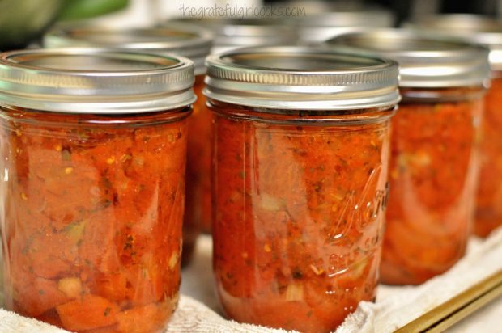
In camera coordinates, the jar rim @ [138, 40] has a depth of 61.1 centimetres.
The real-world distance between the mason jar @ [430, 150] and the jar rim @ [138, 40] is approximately 18.2 centimetres.
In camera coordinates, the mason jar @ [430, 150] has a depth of 55.4 centimetres.
